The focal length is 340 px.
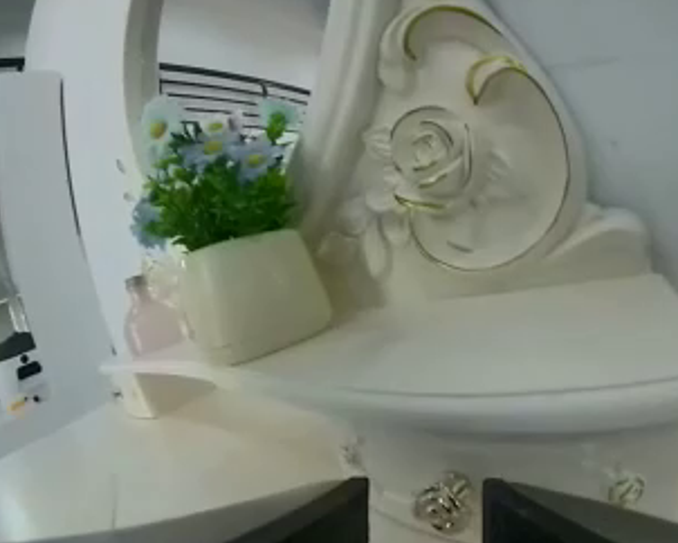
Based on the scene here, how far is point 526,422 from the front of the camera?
77 millimetres

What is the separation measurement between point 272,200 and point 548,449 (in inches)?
8.08

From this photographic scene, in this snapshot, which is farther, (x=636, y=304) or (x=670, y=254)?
(x=670, y=254)

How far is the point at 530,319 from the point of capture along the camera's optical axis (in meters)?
0.139

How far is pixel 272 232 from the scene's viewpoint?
23.3 cm

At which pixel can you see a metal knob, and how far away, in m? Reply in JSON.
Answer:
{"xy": [438, 508], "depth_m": 0.105}

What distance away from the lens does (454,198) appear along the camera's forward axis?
0.659 feet

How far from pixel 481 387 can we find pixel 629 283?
12.1 cm

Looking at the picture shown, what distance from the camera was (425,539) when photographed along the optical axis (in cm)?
12.7

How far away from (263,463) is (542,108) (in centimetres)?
31.5

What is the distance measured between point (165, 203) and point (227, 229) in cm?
4.3

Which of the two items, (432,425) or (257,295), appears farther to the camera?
(257,295)

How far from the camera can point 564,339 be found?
105mm

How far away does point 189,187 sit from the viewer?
0.203m

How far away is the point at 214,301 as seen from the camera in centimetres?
21.9

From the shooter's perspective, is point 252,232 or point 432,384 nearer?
point 432,384

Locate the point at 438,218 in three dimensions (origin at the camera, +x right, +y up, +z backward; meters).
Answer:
(0.064, 0.036, -0.215)

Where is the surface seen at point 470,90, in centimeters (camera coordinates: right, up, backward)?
(7.6, 11.6, -19.2)
